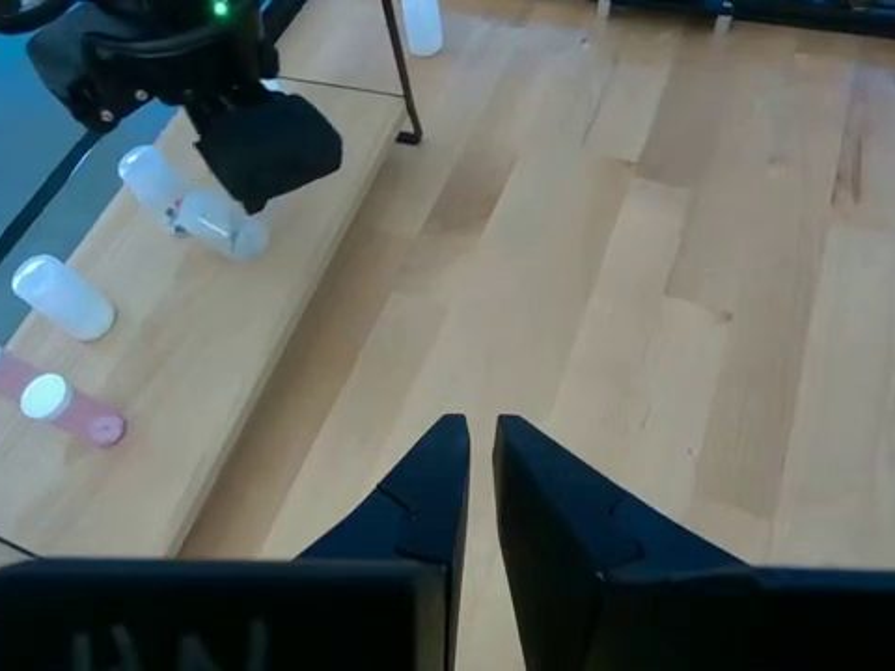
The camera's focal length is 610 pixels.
the white bottle at (51, 287) breadth (inches) ... 1.3
approx. length of the white bottle at (51, 287) (inches) ... 2.6
